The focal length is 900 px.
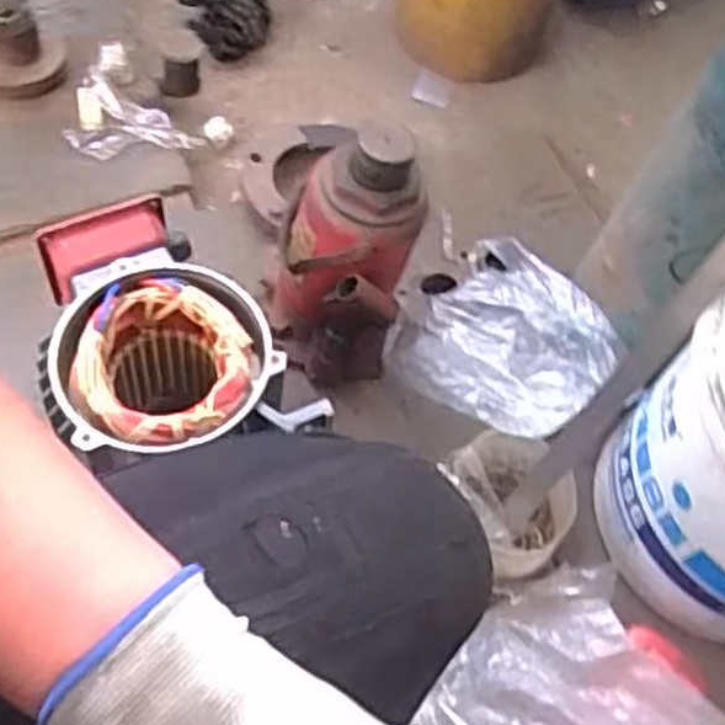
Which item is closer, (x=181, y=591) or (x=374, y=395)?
(x=181, y=591)

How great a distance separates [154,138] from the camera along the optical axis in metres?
1.041

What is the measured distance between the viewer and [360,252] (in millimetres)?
821

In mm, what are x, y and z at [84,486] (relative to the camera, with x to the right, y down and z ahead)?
(-101, 44, 332)

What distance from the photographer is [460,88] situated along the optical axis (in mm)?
1228

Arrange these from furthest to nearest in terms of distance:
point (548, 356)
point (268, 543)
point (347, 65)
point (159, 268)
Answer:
point (347, 65) > point (548, 356) > point (159, 268) > point (268, 543)

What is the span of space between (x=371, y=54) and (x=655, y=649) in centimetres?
81.7

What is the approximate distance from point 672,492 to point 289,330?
0.405 metres

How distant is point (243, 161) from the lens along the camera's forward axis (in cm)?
107.9

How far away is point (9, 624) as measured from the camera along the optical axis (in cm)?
29.3

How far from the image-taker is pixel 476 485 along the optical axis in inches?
32.49

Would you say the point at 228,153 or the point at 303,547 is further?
the point at 228,153

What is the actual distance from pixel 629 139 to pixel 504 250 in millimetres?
330

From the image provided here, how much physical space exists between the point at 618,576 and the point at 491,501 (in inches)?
6.29

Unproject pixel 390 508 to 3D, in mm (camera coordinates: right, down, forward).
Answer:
(15, 76, 487)

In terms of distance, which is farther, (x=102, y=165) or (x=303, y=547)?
(x=102, y=165)

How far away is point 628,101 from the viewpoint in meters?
1.275

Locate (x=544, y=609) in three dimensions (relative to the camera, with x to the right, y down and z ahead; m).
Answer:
(0.159, 0.213, 0.816)

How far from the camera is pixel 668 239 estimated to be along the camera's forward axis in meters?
0.795

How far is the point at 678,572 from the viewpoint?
82.1 cm

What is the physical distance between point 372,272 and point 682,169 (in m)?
0.291

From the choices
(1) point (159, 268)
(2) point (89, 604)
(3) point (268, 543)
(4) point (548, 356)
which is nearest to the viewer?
(2) point (89, 604)

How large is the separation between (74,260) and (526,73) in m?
0.793
